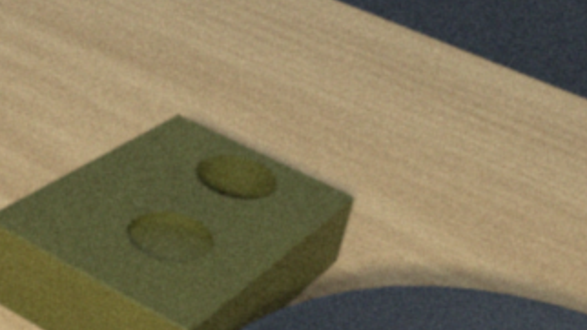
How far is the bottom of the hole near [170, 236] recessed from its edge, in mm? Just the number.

3

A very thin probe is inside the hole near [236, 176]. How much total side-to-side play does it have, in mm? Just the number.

21

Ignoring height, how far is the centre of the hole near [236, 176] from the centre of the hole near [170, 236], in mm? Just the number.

35

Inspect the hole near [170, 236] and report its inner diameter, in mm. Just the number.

20

